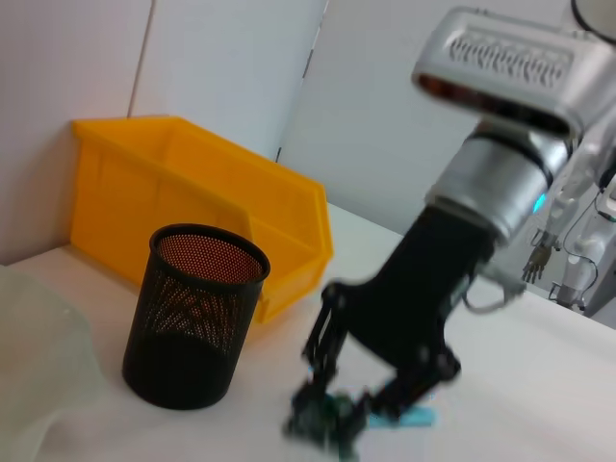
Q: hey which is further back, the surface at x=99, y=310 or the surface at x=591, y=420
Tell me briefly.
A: Probably the surface at x=591, y=420.
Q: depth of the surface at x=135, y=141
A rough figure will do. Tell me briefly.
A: The depth is 56 centimetres.
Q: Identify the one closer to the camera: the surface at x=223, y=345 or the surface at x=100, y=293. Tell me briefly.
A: The surface at x=223, y=345 is closer.
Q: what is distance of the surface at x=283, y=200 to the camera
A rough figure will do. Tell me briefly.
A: It's roughly 57 centimetres from the lens.
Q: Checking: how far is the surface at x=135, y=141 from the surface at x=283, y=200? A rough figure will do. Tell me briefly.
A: approx 15 centimetres
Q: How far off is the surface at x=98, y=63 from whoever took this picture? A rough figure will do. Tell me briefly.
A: Around 49 centimetres.
